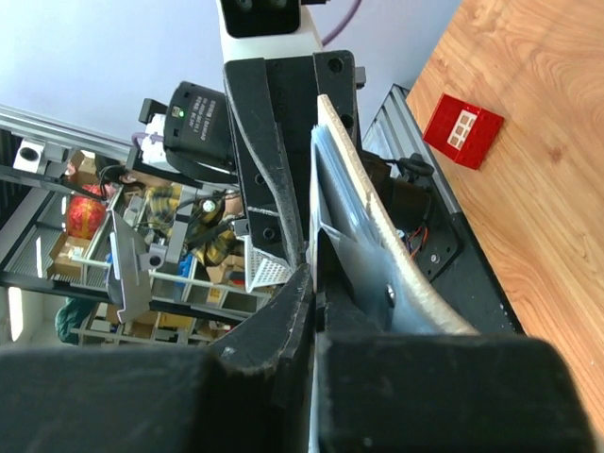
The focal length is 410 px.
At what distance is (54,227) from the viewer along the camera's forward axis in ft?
14.557

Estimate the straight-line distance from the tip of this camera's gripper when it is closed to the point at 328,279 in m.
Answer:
0.023

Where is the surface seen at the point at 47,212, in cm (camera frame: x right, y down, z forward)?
(-266.3, -14.5, 445.7)

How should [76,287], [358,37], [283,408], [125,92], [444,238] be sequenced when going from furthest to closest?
[76,287], [125,92], [358,37], [444,238], [283,408]

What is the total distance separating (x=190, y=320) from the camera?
429.9 centimetres

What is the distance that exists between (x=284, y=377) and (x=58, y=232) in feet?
16.584

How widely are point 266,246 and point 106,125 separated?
68.6 cm

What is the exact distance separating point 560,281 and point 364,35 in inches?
20.12

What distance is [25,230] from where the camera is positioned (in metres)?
4.353

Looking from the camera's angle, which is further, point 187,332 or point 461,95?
point 187,332

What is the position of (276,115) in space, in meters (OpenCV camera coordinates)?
(-0.013, -0.058, 0.213)

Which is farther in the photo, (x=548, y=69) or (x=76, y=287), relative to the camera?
(x=76, y=287)

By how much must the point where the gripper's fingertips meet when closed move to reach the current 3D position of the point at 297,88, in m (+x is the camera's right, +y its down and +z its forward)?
(-0.008, -0.090, 0.064)

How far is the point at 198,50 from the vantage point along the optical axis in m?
0.676

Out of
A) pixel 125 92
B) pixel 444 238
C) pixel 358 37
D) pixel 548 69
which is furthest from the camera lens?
pixel 125 92

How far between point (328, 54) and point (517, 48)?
335mm

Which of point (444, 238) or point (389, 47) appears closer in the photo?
point (444, 238)

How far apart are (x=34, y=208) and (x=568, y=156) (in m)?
5.090

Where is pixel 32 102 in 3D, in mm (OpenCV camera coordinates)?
(-472, -219, 746)

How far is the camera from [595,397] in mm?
264

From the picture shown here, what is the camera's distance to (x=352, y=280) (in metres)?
0.125

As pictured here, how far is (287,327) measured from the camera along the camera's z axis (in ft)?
0.297

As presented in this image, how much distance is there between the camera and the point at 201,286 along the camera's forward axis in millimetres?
4234

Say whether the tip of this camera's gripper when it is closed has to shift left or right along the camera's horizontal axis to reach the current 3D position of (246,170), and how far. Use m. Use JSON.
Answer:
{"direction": "left", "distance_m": 0.036}

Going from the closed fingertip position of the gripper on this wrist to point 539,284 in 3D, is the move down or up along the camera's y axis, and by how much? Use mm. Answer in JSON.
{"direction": "down", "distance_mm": 33}

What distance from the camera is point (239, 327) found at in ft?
0.304

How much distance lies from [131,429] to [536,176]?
408 millimetres
